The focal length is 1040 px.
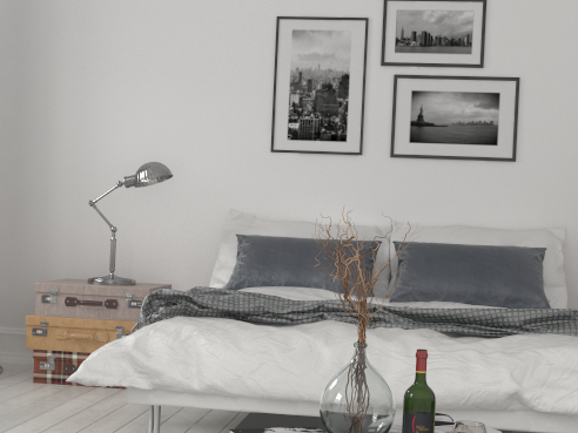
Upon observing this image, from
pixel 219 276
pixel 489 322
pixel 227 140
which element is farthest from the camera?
pixel 227 140

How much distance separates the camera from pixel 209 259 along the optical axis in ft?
20.6

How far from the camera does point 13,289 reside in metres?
6.44

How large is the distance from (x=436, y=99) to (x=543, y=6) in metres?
0.80

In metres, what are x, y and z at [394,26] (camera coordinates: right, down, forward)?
(0.62, -1.12, 6.17)

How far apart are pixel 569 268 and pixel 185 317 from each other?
272 cm

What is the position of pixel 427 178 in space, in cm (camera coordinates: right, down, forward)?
(81, -22, 613)

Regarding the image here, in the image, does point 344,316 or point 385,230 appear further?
point 385,230

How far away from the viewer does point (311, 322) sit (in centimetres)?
433

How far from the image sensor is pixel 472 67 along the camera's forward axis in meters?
6.10

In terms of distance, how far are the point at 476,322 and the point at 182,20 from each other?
300 cm

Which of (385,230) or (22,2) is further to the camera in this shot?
(22,2)

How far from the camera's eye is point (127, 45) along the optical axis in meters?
6.37

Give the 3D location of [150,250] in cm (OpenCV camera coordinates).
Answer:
(-84, 21, 633)

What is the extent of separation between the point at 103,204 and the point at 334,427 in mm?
3808

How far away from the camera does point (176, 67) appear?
20.8 ft

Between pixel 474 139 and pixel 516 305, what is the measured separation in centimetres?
116

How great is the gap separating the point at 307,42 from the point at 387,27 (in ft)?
1.57

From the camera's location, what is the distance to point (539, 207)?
605 centimetres

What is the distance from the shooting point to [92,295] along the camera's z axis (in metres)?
5.64

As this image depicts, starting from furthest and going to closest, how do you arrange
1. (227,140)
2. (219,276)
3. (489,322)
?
(227,140)
(219,276)
(489,322)

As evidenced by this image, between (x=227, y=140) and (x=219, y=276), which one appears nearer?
(x=219, y=276)

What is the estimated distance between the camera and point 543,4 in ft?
19.9
